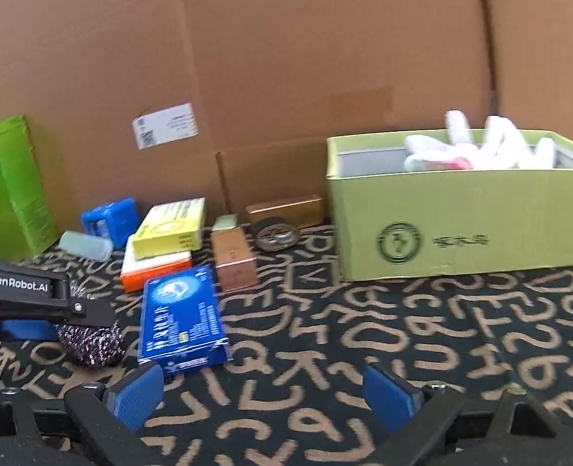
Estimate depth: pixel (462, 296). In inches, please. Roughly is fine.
10 in

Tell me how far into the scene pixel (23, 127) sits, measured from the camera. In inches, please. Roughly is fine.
17 in

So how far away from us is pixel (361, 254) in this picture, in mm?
279 mm

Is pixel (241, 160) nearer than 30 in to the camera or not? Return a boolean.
True

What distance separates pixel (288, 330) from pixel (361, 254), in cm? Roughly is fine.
8 cm

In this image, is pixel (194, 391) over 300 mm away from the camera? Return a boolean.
False

